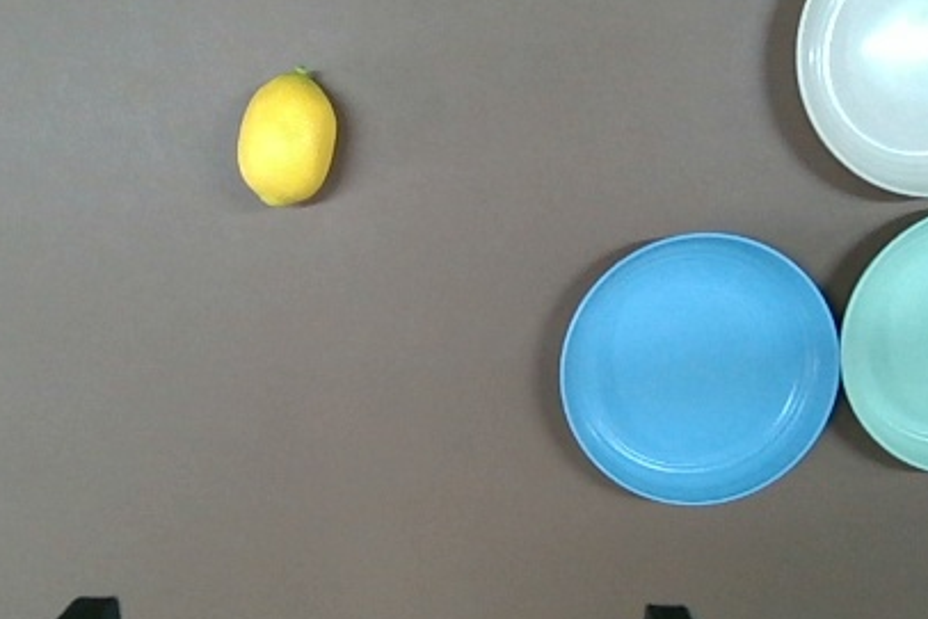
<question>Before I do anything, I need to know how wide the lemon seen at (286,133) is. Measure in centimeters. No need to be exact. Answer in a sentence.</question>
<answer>Width-wise, the lemon seen at (286,133) comes in at 6 cm.</answer>
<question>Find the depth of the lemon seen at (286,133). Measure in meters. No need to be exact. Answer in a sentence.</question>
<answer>The lemon seen at (286,133) has a depth from the camera of 0.57 m.</answer>
